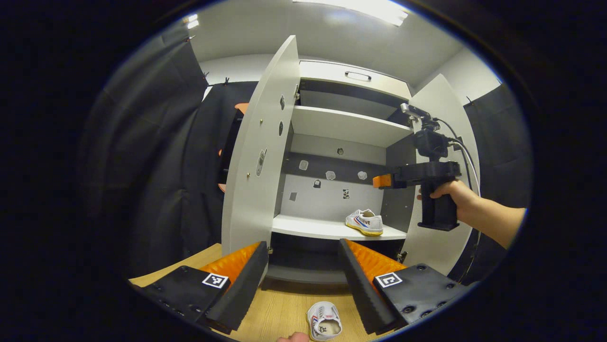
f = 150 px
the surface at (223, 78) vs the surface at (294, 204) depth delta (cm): 33
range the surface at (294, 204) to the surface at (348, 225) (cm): 27
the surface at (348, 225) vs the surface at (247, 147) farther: surface at (348, 225)
